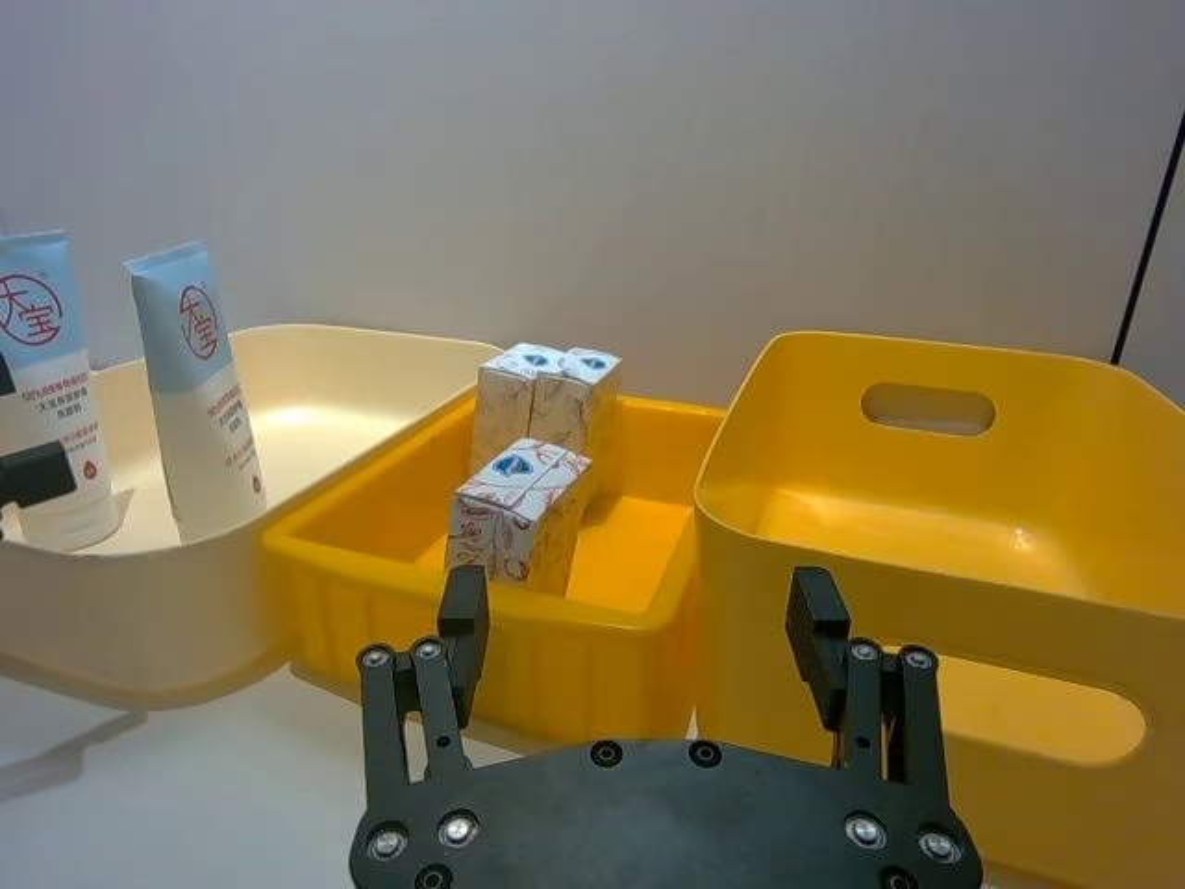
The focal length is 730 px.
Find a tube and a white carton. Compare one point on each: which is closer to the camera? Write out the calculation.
Tube: pixel (204, 425), depth ≈ 37.0 cm
White carton: pixel (515, 513), depth ≈ 26.8 cm
Depths: 26.8 < 37.0
Answer: white carton
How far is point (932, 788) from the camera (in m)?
0.124
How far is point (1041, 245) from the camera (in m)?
0.419
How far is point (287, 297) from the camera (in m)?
0.632
